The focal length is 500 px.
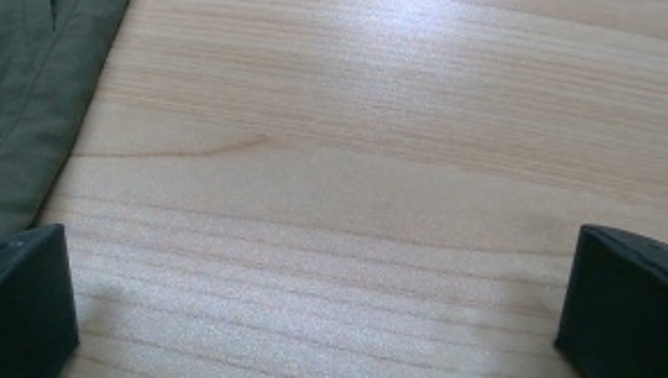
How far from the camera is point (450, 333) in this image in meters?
0.098

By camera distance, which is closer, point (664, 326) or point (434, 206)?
point (664, 326)

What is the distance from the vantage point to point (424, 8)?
5.60 inches

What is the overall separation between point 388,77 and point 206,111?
4.6 cm

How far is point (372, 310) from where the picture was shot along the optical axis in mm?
99

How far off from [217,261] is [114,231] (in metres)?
0.024

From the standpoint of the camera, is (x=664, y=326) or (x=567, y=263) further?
(x=567, y=263)

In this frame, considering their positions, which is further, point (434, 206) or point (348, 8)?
point (348, 8)

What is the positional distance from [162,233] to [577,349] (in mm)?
81

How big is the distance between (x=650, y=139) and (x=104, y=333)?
128 millimetres

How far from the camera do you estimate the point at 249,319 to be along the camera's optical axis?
0.095 meters

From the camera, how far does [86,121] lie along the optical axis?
11.5 cm

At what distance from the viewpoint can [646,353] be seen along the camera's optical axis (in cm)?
7.1

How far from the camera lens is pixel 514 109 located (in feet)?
0.417

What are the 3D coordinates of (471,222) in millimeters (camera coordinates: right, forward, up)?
(29, 110, -7)

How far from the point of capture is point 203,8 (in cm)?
13.6

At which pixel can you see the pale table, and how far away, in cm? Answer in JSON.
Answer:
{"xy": [431, 141], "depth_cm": 12.0}

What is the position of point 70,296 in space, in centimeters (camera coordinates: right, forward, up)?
(-4.3, 7.7, -1.8)
